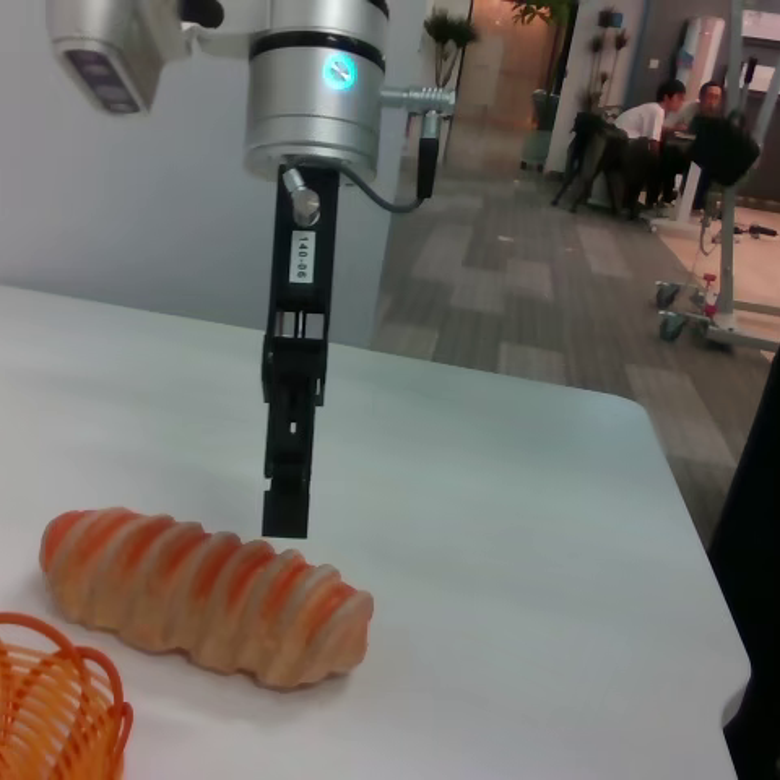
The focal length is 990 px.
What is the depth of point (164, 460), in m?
0.568
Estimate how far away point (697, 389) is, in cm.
286.9
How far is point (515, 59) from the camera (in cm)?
515.6
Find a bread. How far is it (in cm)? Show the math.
Location: (168, 584)
Endpoints: (41, 548), (366, 643)
Size in pixels = √((366 - 41)² + (643 - 548)²) = 339 px
True size ≈ 14.0 cm
Distance from the camera = focal length · true size / size in pixels = 990 · 14.0 / 339 = 40.9 cm
